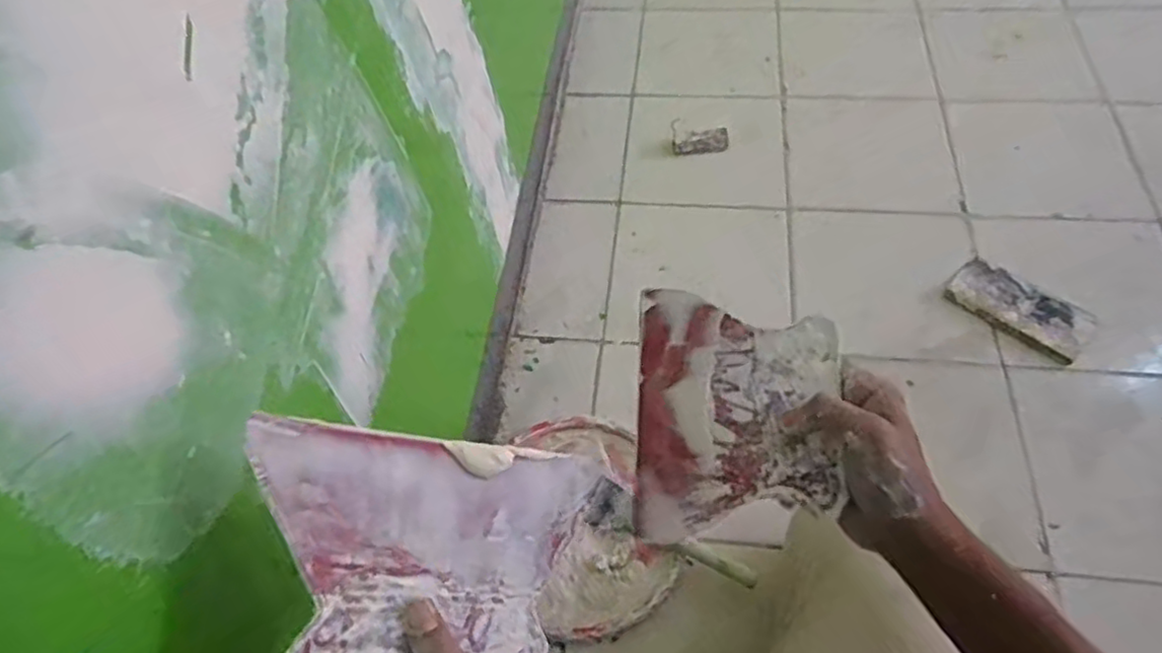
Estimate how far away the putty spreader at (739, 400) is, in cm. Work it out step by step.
Edge pixels: (668, 289), (668, 544)
Real size ≈ 16.9 cm
Apparent size = 544 - 289 = 255 px
Focal length ≈ 700 px
Depth = focal length * real size / apparent size = 700 * 16.9 / 255 = 46.4 cm
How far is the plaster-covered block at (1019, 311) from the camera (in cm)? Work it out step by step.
Edge pixels: (953, 273), (1086, 343)
Real size ≈ 22.9 cm
Apparent size = sqrt((1086 - 953)^2 + (343 - 273)^2) = 150 px
Depth = focal length * real size / apparent size = 700 * 22.9 / 150 = 106.9 cm
